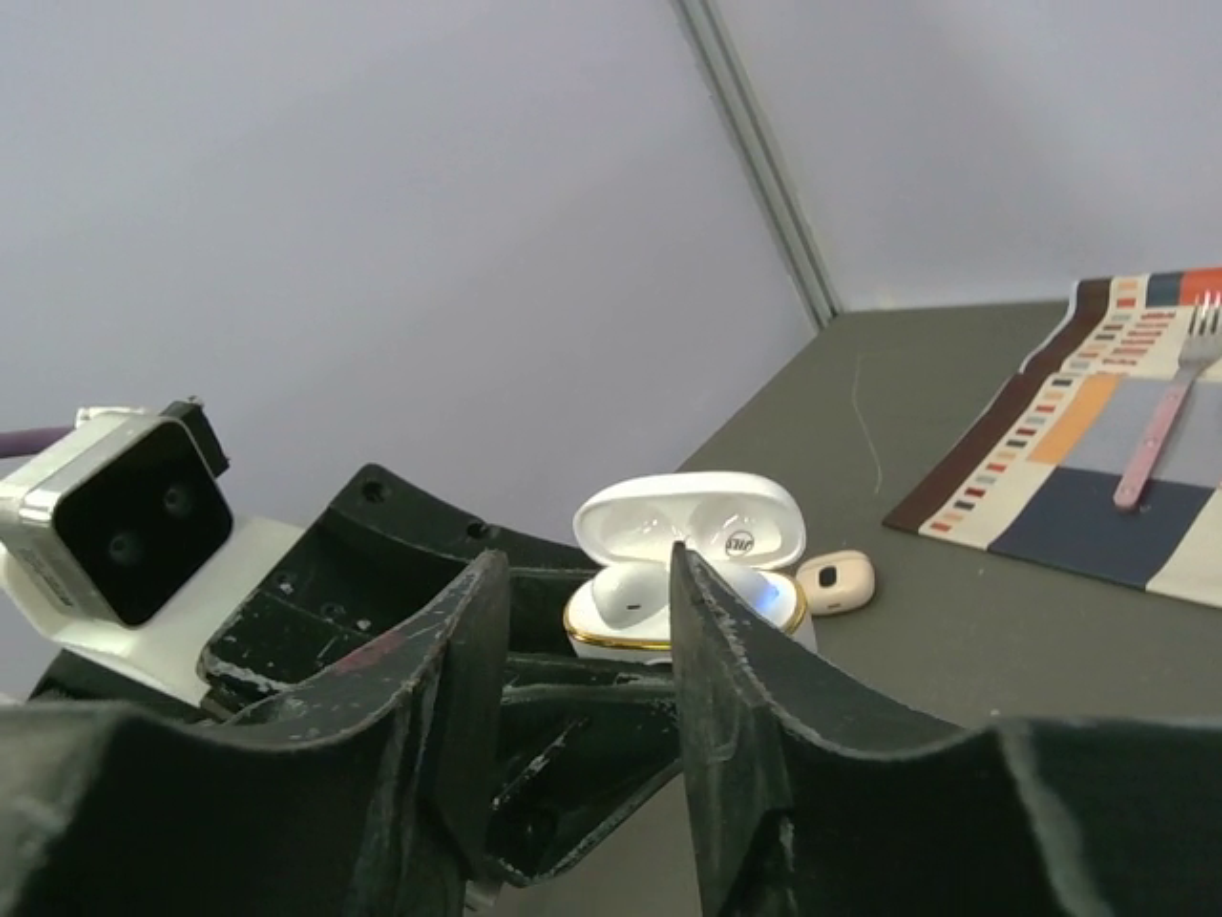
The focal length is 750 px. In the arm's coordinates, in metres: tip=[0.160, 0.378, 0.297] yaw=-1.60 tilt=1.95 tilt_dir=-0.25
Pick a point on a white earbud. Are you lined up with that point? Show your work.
White earbud: at (631, 591)
Spot straight below the gripper: (634, 632)
Offset right in the image: about 0.002 m
Offset up in the image: about 0.009 m
Image right, in the arm's axes = (cos(yaw), sin(yaw)) = (cos(-1.60), sin(-1.60)) = (-0.029, -1.000)
Image up, in the arm's axes = (-sin(yaw), cos(yaw)) = (1.000, -0.029)
Move = offset right * image right + offset up * image up = 0.002 * (-0.029, -1.000) + 0.009 * (1.000, -0.029) = (0.009, -0.002) m
Target = tip + move = (0.160, 0.378) + (0.009, -0.002) = (0.169, 0.376) m
Distance to move = sqrt(0.009^2 + (-0.002)^2) = 0.009 m
Lined up (within 0.02 m)? 0.009 < 0.02, so yes
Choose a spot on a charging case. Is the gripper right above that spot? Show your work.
Charging case: at (736, 516)
Spot straight below the gripper: (634, 632)
Offset right in the image: about 0.030 m
Offset up in the image: about 0.013 m
Image right, in the arm's axes = (cos(yaw), sin(yaw)) = (cos(-1.60), sin(-1.60)) = (-0.029, -1.000)
Image up, in the arm's axes = (-sin(yaw), cos(yaw)) = (1.000, -0.029)
Move = offset right * image right + offset up * image up = 0.030 * (-0.029, -1.000) + 0.013 * (1.000, -0.029) = (0.012, -0.030) m
Target = tip + move = (0.160, 0.378) + (0.012, -0.030) = (0.172, 0.348) m
Distance to move = sqrt(0.012^2 + (-0.030)^2) = 0.032 m
Lined up (within 0.02 m)? 0.032 >= 0.02, so no
